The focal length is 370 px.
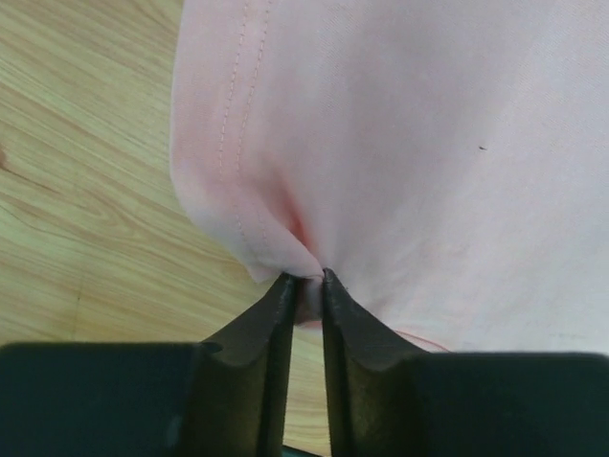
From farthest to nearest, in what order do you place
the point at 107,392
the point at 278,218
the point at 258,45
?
the point at 278,218, the point at 258,45, the point at 107,392

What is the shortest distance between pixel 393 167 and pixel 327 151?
0.025 meters

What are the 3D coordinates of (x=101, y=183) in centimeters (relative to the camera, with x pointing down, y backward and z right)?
(-1.6, -13.5, -7.4)

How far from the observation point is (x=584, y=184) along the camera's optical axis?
14.1cm

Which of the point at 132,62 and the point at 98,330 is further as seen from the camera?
the point at 98,330

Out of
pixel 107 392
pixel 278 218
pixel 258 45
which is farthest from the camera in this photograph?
pixel 278 218

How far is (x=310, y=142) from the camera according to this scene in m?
0.132

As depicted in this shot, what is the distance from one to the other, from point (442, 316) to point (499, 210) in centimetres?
5.1

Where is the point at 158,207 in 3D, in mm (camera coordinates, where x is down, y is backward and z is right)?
(-8, -139, -54)

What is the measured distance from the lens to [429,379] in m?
0.032

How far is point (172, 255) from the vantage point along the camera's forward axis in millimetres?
147

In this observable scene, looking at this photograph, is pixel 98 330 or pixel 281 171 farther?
pixel 98 330

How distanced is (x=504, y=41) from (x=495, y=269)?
0.283ft

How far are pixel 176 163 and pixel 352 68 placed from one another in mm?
69

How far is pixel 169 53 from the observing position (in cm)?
12.1

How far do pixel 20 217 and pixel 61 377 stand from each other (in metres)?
0.137

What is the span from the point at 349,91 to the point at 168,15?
0.062 m

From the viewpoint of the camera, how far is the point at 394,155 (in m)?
0.134

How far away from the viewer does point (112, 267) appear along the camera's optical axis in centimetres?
14.8

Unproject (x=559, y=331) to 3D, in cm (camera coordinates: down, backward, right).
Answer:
(4.7, -16.7, 11.7)

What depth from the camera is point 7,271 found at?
0.480 feet

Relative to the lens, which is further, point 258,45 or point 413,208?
point 413,208

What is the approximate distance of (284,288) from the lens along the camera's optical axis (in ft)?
0.397
